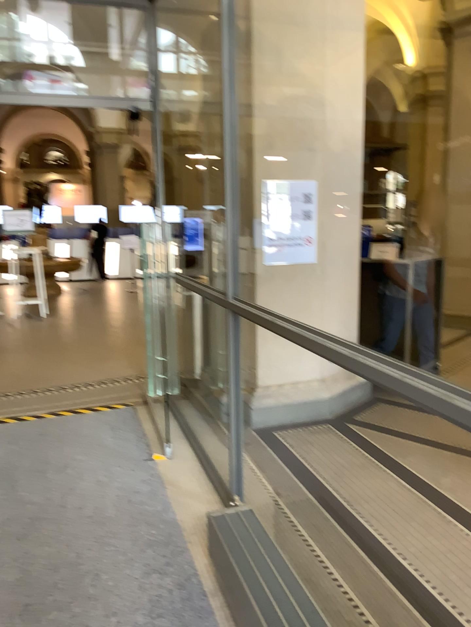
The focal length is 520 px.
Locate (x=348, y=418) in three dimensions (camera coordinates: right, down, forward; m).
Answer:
(0.87, 0.84, 4.07)

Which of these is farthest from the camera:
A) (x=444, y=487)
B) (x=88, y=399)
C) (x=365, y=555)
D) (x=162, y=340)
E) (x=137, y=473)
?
(x=88, y=399)

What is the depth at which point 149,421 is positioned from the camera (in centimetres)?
380

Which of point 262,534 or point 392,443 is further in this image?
point 392,443

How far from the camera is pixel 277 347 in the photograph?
3988 mm

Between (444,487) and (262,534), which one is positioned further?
(444,487)

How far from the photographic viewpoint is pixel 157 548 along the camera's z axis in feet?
7.99

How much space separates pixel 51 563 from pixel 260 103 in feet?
10.2

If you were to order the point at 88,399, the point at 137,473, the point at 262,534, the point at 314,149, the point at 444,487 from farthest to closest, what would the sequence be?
the point at 88,399 → the point at 314,149 → the point at 137,473 → the point at 444,487 → the point at 262,534

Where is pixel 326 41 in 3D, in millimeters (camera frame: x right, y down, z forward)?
(649, -1955, 3771)

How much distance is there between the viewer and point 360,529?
2.39 m

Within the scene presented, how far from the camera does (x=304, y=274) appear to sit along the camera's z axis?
3959 mm

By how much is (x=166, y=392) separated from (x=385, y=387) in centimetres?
242

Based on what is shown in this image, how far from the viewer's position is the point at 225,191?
3.46m

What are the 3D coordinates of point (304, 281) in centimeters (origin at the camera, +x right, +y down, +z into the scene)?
(52, -23, 398)

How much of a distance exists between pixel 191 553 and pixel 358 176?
10.6 feet

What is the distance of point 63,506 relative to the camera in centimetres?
282

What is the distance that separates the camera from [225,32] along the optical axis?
3.75 meters

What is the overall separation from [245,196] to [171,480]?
82.3 inches

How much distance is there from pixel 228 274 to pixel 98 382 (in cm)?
272

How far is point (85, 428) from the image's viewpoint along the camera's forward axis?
3.92m

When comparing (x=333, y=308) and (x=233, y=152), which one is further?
(x=333, y=308)

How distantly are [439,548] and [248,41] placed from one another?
11.1 feet
